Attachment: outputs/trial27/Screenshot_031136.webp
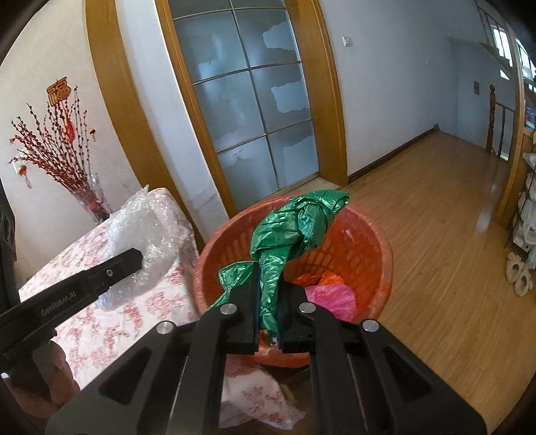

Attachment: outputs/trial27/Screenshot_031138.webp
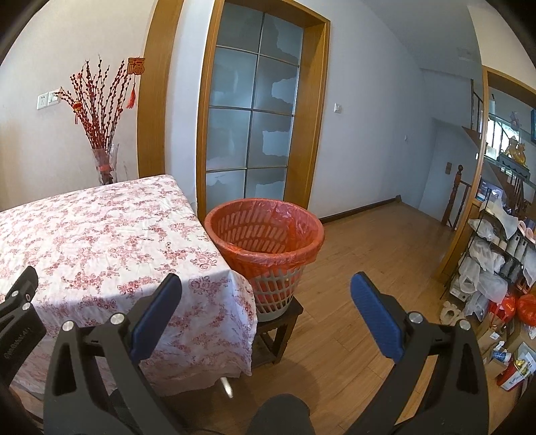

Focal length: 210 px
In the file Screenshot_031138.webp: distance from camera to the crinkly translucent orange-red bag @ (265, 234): 25.3 inches
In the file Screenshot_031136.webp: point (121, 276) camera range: 4.6 inches
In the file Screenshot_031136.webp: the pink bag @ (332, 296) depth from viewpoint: 13.4 inches
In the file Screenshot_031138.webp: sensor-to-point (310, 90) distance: 59.9 inches
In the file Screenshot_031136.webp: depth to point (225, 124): 49.8 inches
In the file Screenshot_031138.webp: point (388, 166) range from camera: 104.3 inches
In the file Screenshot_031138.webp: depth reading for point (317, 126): 62.8 inches
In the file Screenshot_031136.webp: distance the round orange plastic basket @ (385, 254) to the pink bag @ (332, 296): 5.9 inches
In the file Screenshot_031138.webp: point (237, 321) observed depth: 13.4 inches
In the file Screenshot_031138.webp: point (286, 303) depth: 20.7 inches
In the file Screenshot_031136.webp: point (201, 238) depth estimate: 47.1 inches
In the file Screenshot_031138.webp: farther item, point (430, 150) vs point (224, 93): point (430, 150)
